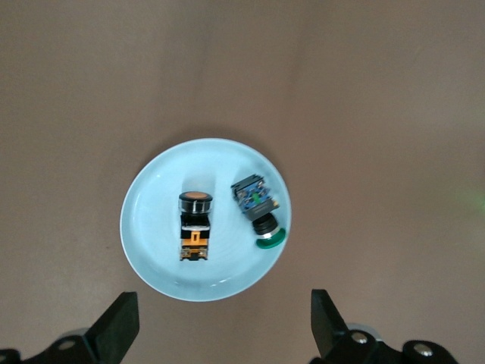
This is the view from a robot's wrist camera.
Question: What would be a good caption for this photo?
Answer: Two push-button switches rest on a light blue plate below a robot's gripper.

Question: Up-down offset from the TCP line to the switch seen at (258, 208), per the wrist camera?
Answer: Up 2.3 cm

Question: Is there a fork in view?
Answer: No, there is no fork in view.

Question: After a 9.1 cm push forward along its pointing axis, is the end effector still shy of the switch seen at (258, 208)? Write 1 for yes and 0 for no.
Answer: 1

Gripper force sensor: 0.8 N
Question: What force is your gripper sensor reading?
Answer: The gripper force sensor reads 0.8 N.

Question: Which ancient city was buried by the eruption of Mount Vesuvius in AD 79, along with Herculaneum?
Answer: Pompeii

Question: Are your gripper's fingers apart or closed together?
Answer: My gripper's fingers are apart.

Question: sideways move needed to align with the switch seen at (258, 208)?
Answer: Right 2.4 cm

